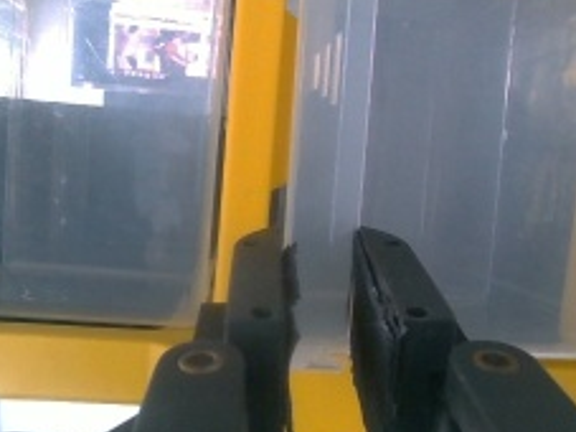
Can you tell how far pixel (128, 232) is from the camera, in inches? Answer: 4.9 in.
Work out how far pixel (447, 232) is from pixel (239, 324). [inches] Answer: 3.2 in.
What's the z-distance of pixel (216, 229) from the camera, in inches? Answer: 4.8 in.
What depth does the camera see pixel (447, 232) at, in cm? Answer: 14.1 cm.
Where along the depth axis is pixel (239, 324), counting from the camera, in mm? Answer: 76 mm.
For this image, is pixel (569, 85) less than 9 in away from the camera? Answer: Yep.
